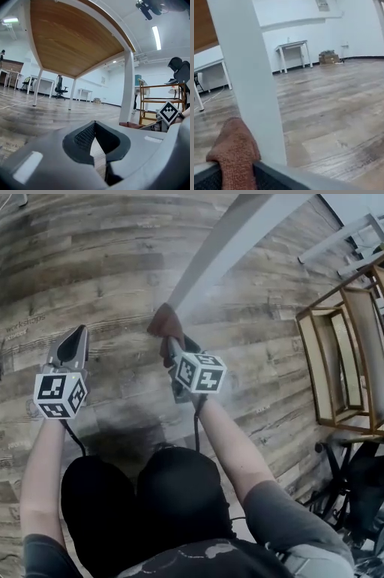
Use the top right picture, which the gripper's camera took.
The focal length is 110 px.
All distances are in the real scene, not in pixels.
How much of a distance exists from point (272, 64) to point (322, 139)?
3.188 meters

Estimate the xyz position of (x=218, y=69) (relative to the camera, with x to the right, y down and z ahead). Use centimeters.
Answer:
(-208.8, -83.5, 289.6)

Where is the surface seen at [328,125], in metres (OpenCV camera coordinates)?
(0.180, 0.128, 0.508)

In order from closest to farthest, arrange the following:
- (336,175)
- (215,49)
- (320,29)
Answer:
1. (336,175)
2. (215,49)
3. (320,29)

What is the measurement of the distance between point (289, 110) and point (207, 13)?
2.579ft

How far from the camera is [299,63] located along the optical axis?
3.624 meters

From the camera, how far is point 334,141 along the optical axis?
1.317 ft

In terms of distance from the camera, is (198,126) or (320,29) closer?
(198,126)

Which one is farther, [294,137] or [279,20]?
[279,20]

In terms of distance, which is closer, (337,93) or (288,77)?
(337,93)

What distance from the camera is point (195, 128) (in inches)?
23.03

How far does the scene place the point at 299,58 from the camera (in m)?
3.597

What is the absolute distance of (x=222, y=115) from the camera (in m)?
0.797

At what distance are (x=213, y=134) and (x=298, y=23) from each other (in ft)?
12.459

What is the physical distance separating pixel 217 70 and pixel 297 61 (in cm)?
250.1

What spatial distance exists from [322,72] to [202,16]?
1.859 metres

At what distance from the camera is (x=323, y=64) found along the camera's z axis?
3.562m

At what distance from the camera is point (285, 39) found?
3332 millimetres

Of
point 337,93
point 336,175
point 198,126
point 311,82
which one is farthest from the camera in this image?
point 311,82

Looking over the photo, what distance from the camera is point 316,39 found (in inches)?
142.47

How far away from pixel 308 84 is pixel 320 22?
3243mm

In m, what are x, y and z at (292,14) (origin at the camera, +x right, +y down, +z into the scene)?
(0.277, -2.414, 3.179)

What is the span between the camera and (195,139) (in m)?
0.452
